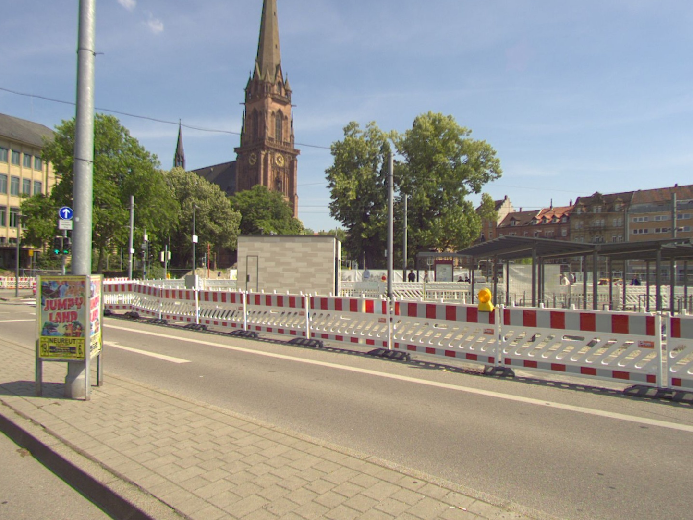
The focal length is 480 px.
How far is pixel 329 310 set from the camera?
10.1 meters

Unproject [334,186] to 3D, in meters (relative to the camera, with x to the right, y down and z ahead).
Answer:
(-1.34, -8.39, 56.09)

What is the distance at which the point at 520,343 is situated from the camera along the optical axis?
36.7 ft

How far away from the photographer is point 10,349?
7.97 metres

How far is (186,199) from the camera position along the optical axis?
69.6 meters

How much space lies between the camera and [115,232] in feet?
185

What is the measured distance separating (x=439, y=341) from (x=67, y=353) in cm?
760

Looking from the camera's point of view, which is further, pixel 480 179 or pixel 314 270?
pixel 480 179

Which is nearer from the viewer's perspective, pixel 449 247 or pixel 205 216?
pixel 449 247

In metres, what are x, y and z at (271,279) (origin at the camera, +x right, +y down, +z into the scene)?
(-2.79, 0.71, 17.76)

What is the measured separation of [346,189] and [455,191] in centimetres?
1281

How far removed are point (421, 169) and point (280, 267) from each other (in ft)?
145

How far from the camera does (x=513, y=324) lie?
751cm

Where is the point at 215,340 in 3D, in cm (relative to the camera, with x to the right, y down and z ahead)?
(-311, 186, 1127)

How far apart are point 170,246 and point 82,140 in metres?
70.4

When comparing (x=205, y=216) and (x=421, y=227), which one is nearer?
(x=421, y=227)

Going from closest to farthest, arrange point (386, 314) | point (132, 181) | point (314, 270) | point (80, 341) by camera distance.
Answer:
point (386, 314) → point (80, 341) → point (314, 270) → point (132, 181)

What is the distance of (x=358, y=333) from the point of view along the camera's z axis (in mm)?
12461

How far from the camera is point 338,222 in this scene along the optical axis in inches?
2329

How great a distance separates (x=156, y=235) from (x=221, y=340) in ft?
184

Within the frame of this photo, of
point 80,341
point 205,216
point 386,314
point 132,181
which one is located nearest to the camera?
point 386,314

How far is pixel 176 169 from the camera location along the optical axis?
69.9 m

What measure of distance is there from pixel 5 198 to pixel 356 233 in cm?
4964
